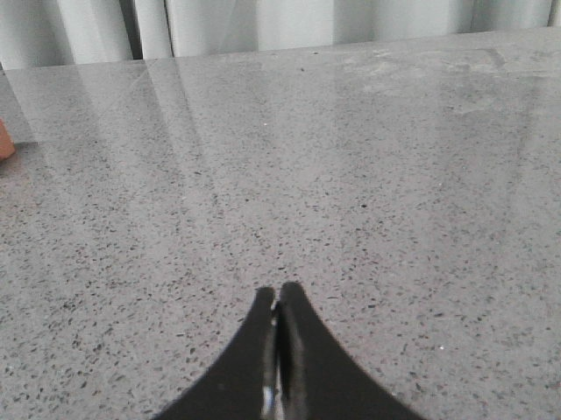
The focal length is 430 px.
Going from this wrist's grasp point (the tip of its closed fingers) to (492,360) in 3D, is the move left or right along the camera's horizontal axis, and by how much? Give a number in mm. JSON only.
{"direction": "right", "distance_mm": 79}

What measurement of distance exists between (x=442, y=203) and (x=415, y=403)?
0.135 m

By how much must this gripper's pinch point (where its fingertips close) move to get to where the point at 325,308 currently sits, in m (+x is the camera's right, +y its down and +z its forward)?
(0.019, 0.017, 0.079)

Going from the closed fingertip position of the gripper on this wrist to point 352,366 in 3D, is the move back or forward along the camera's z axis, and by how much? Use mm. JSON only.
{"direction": "back", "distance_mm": 41}

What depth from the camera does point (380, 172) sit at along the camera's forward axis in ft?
0.969

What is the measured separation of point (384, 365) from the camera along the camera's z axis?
0.168m

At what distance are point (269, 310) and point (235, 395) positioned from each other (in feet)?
0.100

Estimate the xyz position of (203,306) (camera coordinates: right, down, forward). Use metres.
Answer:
(-0.035, 0.050, 0.202)

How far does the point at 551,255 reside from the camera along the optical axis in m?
0.212

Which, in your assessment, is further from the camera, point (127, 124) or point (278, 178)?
point (127, 124)

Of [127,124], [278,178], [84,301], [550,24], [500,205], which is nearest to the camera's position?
[84,301]

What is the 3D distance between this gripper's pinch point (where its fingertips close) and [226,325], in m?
0.083

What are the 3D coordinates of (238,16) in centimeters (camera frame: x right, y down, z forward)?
(-5.4, -25.8, 60.9)

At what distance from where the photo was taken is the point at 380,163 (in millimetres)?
306

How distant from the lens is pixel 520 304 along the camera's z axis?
0.188m

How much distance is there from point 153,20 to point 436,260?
0.534m

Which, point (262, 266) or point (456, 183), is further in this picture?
point (456, 183)

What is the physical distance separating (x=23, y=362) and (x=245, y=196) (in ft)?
0.491

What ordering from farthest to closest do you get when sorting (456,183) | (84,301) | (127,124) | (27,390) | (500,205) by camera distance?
(127,124)
(456,183)
(500,205)
(84,301)
(27,390)

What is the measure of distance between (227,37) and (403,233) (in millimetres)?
482

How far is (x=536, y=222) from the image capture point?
0.772 ft

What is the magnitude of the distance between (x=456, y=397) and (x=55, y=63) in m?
0.712

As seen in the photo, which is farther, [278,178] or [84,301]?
[278,178]

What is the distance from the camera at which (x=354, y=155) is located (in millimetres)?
320

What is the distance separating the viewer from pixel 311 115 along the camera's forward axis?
0.393 meters

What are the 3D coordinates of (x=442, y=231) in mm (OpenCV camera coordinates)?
(89, 17, 235)

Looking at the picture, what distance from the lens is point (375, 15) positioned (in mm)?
605
